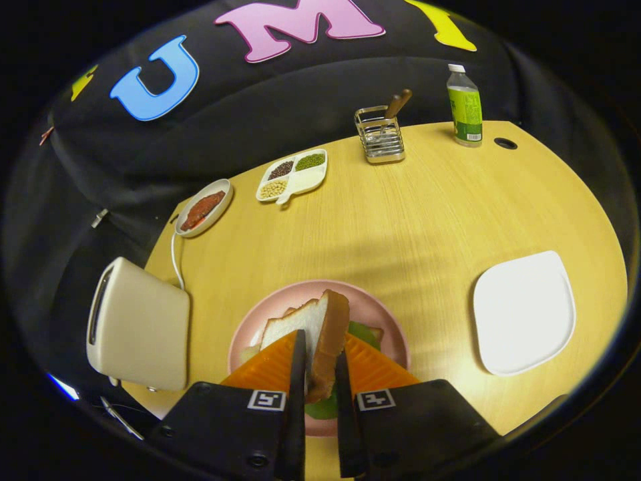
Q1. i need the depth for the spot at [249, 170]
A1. 23.8 in

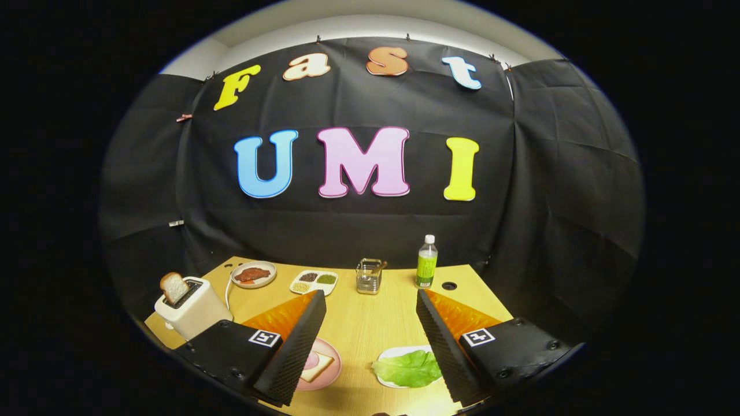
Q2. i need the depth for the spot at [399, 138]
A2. 27.5 in

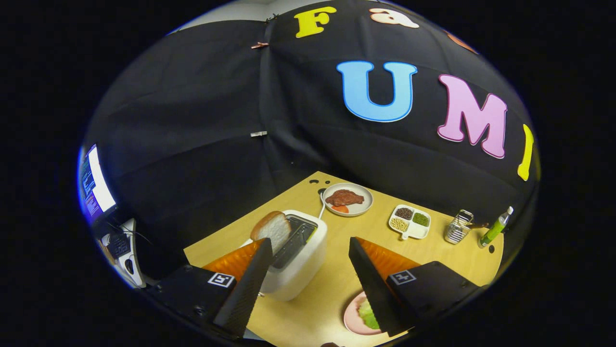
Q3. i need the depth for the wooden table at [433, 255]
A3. 13.0 in

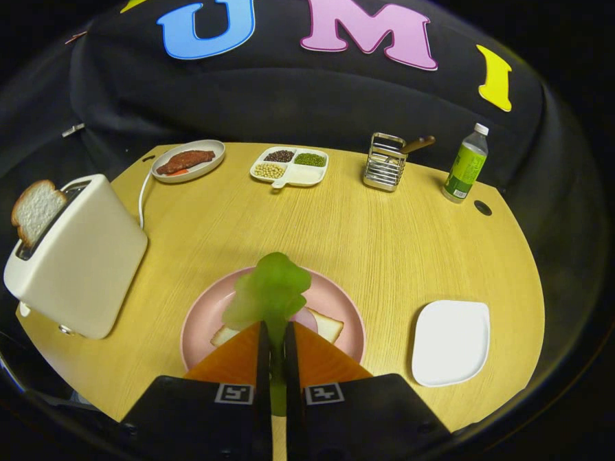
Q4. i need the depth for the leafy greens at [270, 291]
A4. 6.2 in

